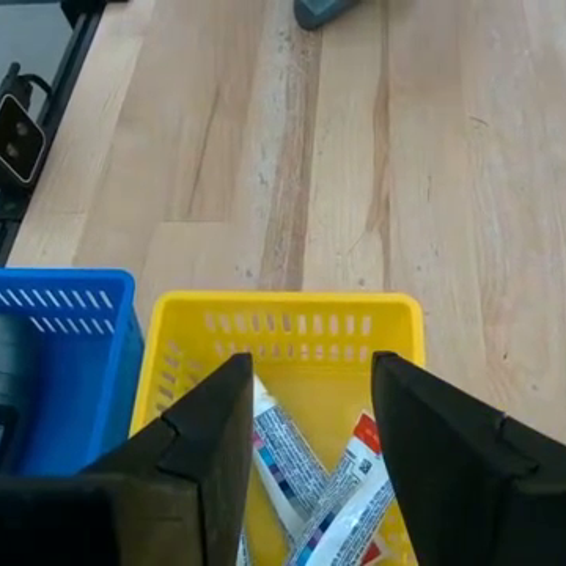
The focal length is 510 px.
Using the wrist camera's axes, express the position of the white tube at column 338, row 535 relative to the yellow basket at column 310, row 335 as left/right, up/down and forward/back distances.
A: right by 7 mm, down by 72 mm and back by 40 mm
B: right by 7 mm, up by 72 mm and back by 40 mm
Answer:
A
Versus the blue basket at column 76, row 301, is the white tube at column 338, row 535 further right or further left in the image?
A: left
B: right
Answer:
B
If the robot picked up the blue basket at column 76, row 301, which way would it have to carry it in the image to reach the white tube at column 338, row 535, down or up?
A: down
B: up
Answer:
A
Does a forward move of 190 mm take the gripper's fingertips past the blue basket at column 76, row 301?
A: No
B: Yes
Answer:
B
